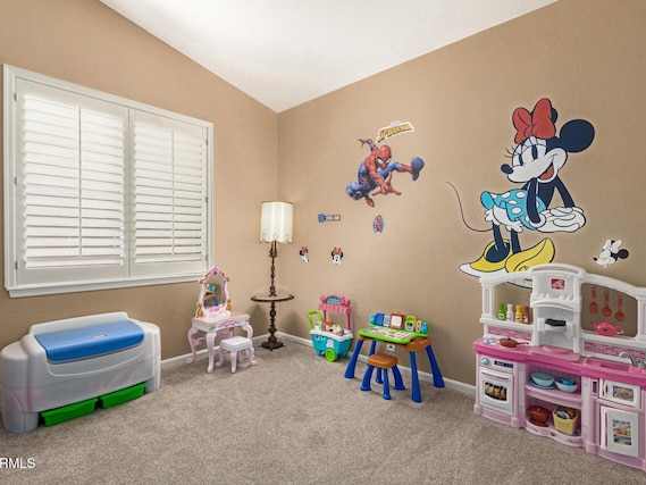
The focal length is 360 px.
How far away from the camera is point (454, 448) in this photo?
6.73ft

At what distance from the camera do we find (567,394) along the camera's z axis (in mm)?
2145

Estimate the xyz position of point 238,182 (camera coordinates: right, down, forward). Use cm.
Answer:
(-91, -65, 388)

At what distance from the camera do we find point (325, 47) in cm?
299

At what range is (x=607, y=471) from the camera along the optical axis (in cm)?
186

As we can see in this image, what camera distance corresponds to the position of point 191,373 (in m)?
3.15

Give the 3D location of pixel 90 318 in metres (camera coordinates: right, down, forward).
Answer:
(-1.84, 0.60, 2.81)

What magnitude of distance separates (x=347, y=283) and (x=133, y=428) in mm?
2110

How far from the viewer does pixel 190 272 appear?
3501mm

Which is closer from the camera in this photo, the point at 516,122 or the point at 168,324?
the point at 516,122

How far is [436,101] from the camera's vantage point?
2.93 meters

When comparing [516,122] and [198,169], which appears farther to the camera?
[198,169]

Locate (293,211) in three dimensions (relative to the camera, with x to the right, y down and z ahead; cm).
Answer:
(-34, -35, 409)

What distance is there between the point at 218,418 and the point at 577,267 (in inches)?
96.6

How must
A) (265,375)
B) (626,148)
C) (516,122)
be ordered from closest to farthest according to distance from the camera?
(626,148) < (516,122) < (265,375)

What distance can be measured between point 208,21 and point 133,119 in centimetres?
103

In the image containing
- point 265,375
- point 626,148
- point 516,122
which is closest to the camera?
point 626,148

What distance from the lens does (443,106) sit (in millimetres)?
2895

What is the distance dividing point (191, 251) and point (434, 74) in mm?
2691

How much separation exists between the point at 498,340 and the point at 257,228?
8.74 feet

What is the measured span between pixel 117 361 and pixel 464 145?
3.01m

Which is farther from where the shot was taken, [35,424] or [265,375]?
[265,375]

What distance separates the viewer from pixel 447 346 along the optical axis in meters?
2.88
